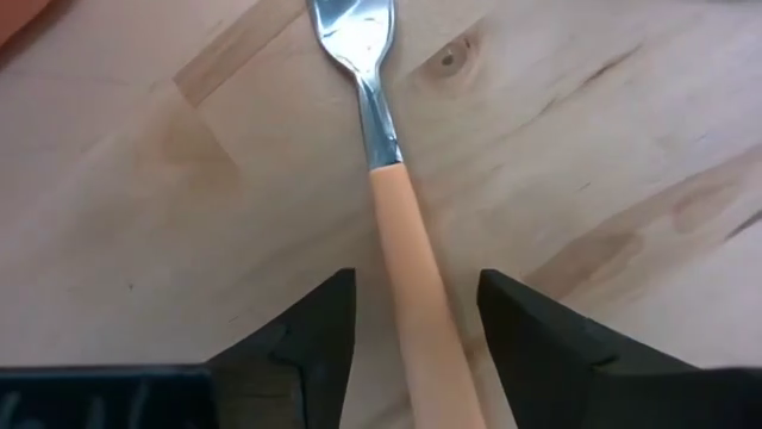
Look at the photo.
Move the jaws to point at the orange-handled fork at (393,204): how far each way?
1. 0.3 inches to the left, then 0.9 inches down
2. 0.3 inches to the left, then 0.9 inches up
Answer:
2.
